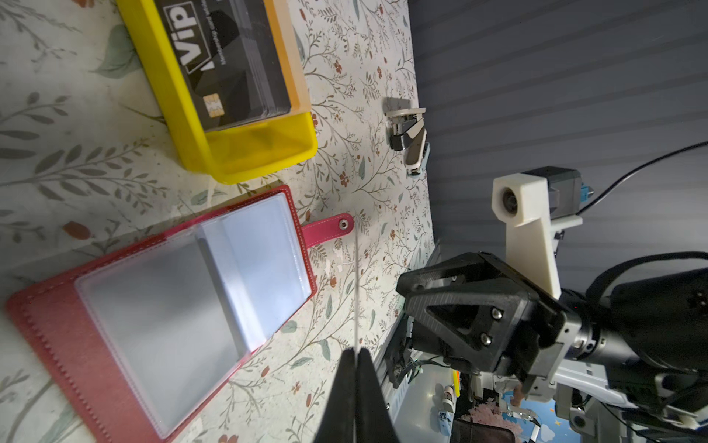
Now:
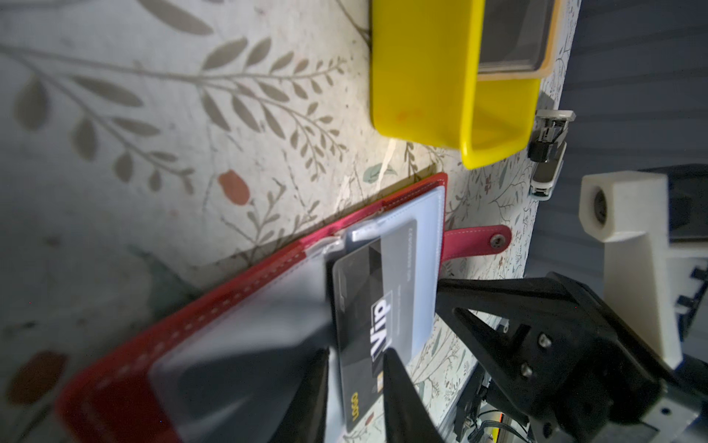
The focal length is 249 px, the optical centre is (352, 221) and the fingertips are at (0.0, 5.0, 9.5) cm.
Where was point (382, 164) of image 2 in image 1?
[208, 191]
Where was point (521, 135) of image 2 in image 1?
[310, 147]
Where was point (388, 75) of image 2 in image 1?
[177, 141]
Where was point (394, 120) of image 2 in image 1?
[192, 164]
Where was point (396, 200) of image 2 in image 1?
[222, 211]
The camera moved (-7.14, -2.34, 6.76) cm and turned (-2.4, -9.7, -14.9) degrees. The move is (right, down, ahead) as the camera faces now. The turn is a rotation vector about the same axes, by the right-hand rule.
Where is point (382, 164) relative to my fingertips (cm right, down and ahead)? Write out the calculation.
In image 1: (208, 191)
Lens distortion: small
With the camera's turn undone = (208, 191) rotated by (2.4, 9.7, 14.9) degrees = (271, 155)
Shift in x = 271 - 382 = -111 px
Pixels from centre = 271 - 352 = -81 px
Depth = (focal length * move right - pixels from centre * move ahead) / shift = (249 * (-7.14) - (-81) * 6.76) / (-111) = (-1777.86 - (-547.56)) / (-111) = -1230.3 / (-111) = 11.1 cm
Right of the camera = (x - centre x) * depth / focal length = (382 - 352) * 11.1 / 249 = 1.3 cm
Down from the camera = (y - centre y) * depth / focal length = (164 - 221) * 11.1 / 249 = -2.5 cm
Offset = (right, down, depth) - fingertips = (1.3, -2.5, 11.1) - (0.0, 5.0, 9.5) = (1.3, -7.5, 1.6) cm
Would closing now pinch that exact spot? no
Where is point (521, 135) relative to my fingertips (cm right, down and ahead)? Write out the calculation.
In image 1: (310, 147)
Lens distortion: small
With the camera's turn undone = (310, 147) rotated by (2.4, 9.7, 14.9) degrees = (374, 133)
Shift in x = 374 - 521 = -147 px
Pixels from centre = 374 - 352 = 22 px
Depth = (focal length * move right - pixels from centre * move ahead) / shift = (249 * (-7.14) - 22 * 6.76) / (-147) = (-1777.86 - 148.72) / (-147) = -1926.58 / (-147) = 13.1 cm
Right of the camera: about 8.9 cm
Down from the camera: about -4.3 cm
Offset = (right, down, depth) - fingertips = (8.9, -4.3, 13.1) - (0.0, 5.0, 9.5) = (8.9, -9.3, 3.6) cm
Would closing now pinch that exact spot? no
